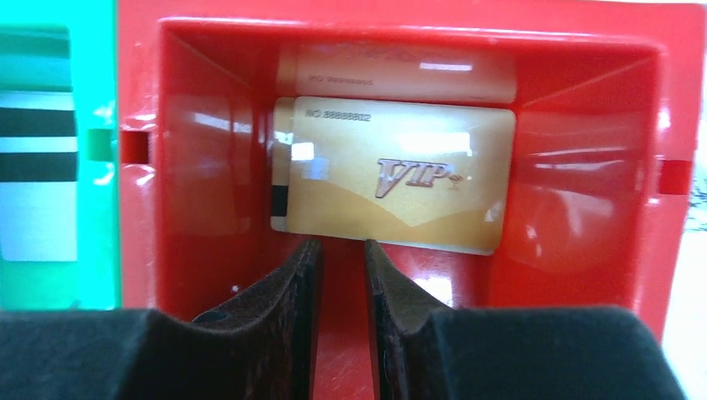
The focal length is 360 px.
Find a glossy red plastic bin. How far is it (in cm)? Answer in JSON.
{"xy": [607, 56], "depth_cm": 7.4}
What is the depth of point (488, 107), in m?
0.137
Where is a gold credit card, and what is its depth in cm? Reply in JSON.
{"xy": [398, 168], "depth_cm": 13.9}
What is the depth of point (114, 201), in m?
0.077
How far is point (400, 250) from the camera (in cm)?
15.1
